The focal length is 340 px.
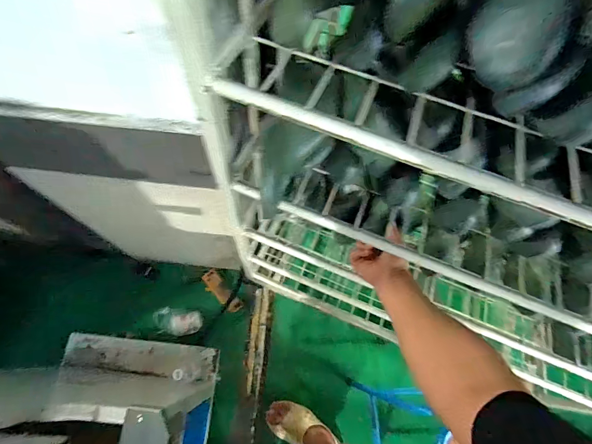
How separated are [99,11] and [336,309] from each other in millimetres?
1081

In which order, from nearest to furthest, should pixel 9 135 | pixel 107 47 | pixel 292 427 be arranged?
pixel 107 47 < pixel 9 135 < pixel 292 427

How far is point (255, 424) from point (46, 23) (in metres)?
1.355

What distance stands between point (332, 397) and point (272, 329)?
33.6 centimetres

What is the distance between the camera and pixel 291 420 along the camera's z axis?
3.946 feet

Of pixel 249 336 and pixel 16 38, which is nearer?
pixel 16 38

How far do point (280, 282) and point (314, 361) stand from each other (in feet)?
1.235

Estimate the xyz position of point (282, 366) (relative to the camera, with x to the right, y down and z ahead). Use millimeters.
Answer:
(-58, 575, 1343)

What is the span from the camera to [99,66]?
754 millimetres

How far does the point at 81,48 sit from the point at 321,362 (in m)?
1.246

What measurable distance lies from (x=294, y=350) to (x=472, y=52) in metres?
1.239

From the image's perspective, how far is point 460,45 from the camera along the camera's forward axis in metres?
0.334

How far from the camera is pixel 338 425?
1257 mm

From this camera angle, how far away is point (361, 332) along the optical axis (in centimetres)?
127.6

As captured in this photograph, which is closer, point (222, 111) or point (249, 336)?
point (222, 111)

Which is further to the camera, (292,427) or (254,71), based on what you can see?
(292,427)

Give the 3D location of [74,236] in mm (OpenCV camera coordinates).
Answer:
(-805, 55, 1179)

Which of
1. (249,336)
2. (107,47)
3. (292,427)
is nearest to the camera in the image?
(107,47)

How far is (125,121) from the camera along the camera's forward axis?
0.556 meters

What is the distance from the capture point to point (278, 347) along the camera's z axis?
136.2cm

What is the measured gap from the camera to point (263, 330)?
54.18 inches

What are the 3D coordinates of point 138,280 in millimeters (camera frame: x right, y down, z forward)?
(-630, 233, 1311)

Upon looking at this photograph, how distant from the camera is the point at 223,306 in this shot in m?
1.363
